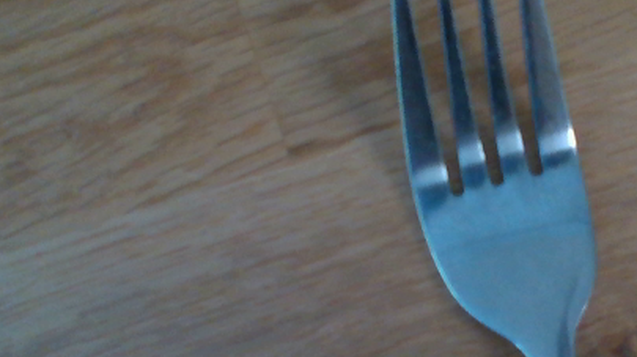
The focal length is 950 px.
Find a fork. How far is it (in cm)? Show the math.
Pixel: (511, 242)
Edge pixels: (442, 277), (593, 244)
Span in the image = sqrt((593 - 442)^2 + (277 - 244)^2) = 155 px
Physical span ≈ 2.5 cm
Depth = focal length * physical span / span in the image = 950 * 2.5 / 155 = 15.3 cm
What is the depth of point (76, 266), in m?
0.16
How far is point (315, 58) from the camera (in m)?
0.16
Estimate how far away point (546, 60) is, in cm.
16.0
